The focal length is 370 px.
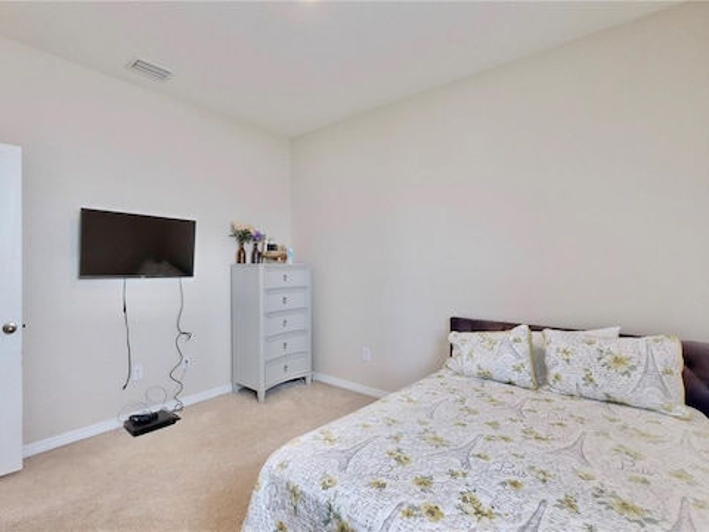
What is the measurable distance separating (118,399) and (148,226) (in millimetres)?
1348

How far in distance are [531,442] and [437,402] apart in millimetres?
472

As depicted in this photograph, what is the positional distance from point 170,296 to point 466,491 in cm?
265

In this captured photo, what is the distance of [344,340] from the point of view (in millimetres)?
3618

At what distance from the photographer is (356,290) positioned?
3537 millimetres

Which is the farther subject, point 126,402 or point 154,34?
point 126,402

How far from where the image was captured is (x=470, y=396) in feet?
6.54

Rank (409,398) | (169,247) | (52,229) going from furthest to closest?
(169,247) > (52,229) > (409,398)

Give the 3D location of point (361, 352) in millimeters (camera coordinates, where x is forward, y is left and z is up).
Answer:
(3512, -38, -823)

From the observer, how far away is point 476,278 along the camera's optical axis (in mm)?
2875

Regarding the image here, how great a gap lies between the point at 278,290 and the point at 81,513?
2.05 meters

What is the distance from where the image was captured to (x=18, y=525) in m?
1.56

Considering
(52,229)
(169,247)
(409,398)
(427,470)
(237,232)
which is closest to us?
(427,470)

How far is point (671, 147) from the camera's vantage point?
87.7 inches

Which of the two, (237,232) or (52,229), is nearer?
(52,229)

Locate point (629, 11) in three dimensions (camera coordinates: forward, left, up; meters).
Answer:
(2.24, -1.52, 1.43)

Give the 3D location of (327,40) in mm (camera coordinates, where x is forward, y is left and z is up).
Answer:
(2335, 191, 1440)

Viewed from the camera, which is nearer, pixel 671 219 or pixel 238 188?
pixel 671 219

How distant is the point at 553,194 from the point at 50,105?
135 inches

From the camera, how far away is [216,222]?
3.31 meters

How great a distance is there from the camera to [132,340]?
270 centimetres

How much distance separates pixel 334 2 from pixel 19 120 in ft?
6.93

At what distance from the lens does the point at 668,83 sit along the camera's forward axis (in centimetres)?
223
